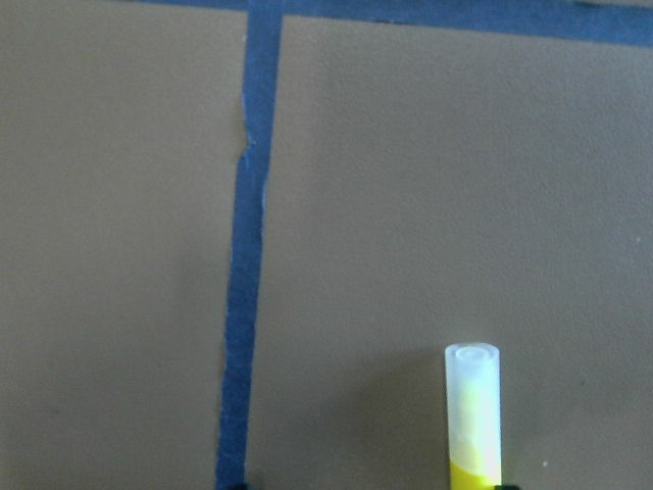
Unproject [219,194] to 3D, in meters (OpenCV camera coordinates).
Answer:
(-0.033, -0.015, 0.146)

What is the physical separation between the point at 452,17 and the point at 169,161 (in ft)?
0.306

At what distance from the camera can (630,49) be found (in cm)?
13.2

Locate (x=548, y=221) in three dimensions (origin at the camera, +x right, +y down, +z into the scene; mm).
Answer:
(66, -7, 141)

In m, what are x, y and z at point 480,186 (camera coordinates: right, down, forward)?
(0.045, -0.017, 0.141)

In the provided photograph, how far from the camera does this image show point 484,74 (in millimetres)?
135

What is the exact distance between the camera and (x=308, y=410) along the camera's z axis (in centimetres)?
15.7

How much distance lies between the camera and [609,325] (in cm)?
14.6

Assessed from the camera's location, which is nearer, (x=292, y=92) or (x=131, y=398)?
(x=292, y=92)

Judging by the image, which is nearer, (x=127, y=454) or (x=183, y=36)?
(x=183, y=36)

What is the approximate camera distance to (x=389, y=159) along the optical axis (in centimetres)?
14.1

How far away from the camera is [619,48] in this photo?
132mm

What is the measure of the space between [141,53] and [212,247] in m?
0.062

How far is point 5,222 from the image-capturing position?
0.153m

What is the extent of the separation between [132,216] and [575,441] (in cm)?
16.0

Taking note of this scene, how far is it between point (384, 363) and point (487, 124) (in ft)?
0.264

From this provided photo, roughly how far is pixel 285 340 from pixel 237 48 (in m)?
0.091

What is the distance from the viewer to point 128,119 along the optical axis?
144mm

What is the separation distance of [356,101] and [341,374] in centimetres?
8.6

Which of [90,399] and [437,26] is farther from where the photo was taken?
[90,399]

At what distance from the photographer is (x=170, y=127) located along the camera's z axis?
144 mm
